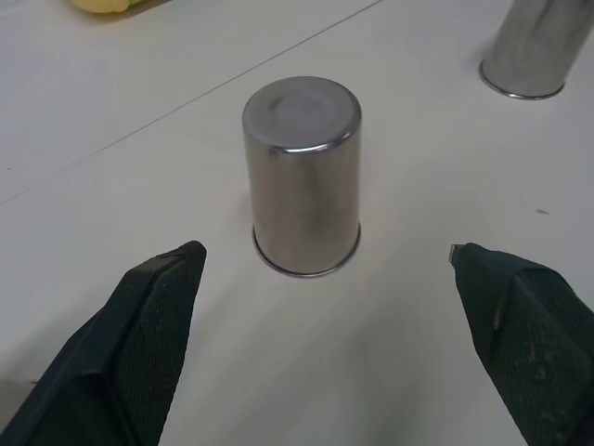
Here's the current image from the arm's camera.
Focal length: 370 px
### Which is at less depth: the spot at pixel (278, 250) or the spot at pixel (111, 300)?
The spot at pixel (111, 300)

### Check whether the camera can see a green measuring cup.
No

### Point to any cup, then give the depth in centimetres. Not visible? Then just say 'null'.
(303, 177), 14.1 cm

### How far away does the spot at pixel (328, 287) sit from the point where this was shot in centimetres?
18.8 cm

